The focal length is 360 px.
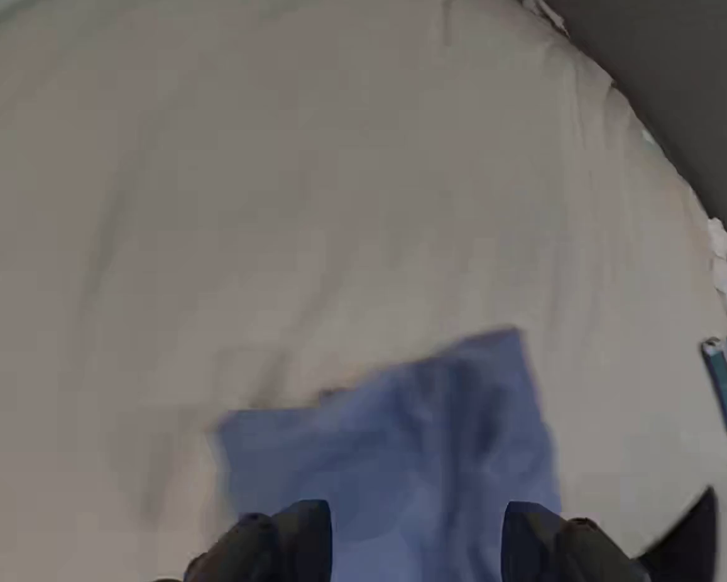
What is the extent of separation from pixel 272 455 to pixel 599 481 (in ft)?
0.94

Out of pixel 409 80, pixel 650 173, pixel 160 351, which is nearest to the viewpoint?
pixel 160 351

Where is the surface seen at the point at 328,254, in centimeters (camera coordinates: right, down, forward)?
(-2.9, -3.0, 29.2)

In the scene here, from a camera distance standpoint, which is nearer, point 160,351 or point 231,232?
point 160,351

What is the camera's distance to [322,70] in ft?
1.35

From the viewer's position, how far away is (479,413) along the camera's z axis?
0.824ft

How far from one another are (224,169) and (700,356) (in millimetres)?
653

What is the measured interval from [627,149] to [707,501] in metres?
0.65

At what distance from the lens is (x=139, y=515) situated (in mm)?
176

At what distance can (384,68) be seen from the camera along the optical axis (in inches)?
17.52

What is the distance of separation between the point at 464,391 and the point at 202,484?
20.1cm

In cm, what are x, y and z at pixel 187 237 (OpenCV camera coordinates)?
(-14.4, -4.7, 27.3)

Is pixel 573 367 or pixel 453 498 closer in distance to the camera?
pixel 453 498

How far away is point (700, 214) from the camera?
1.837ft

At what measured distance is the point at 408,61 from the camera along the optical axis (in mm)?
471

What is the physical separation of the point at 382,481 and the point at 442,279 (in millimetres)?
174

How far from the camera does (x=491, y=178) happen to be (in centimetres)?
38.5

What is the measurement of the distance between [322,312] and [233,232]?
101 millimetres

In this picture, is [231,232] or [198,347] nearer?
[198,347]

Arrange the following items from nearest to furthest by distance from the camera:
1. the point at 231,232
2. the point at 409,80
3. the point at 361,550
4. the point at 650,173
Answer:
the point at 361,550
the point at 231,232
the point at 409,80
the point at 650,173

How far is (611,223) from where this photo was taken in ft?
1.36

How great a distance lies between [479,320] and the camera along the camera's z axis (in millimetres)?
294

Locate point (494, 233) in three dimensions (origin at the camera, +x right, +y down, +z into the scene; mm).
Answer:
(130, -62, 346)
